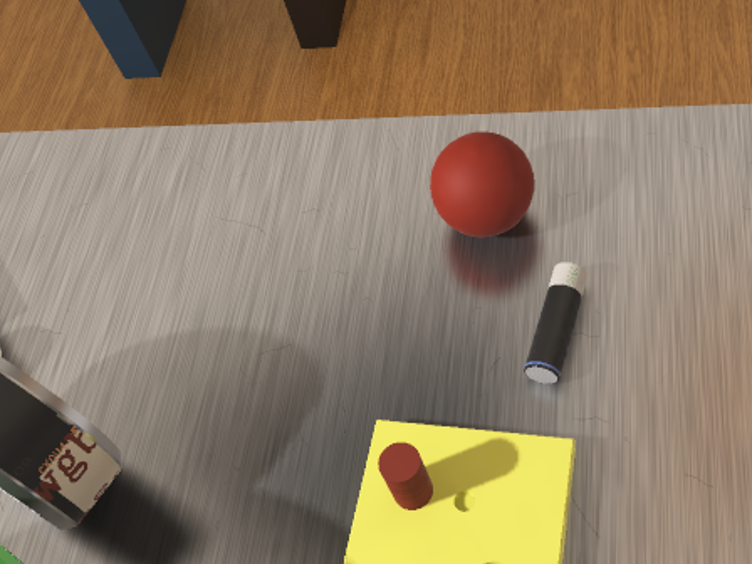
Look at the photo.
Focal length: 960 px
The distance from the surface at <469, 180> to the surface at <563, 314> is 0.066 meters.
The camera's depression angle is 54 degrees.
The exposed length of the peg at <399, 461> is 0.027 meters.
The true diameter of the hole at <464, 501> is 0.008 meters.
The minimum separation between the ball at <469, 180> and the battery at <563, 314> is 0.026 meters.
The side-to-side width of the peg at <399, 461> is 0.015 meters.
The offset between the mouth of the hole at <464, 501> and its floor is 0.003 meters.
